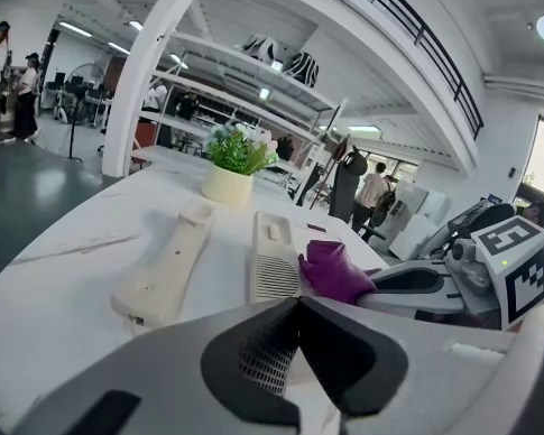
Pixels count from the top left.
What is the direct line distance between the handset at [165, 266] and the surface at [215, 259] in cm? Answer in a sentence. My estimate is 7.6 cm.
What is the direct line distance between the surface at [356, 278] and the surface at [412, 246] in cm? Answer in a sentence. My estimate is 374.4 cm.
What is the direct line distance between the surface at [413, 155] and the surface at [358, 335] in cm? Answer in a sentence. My estimate is 491.7 cm.
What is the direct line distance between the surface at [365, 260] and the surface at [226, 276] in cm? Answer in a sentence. My estimate is 36.0 cm.
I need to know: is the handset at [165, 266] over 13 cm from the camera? yes
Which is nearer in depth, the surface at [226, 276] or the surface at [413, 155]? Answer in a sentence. The closer one is the surface at [226, 276].
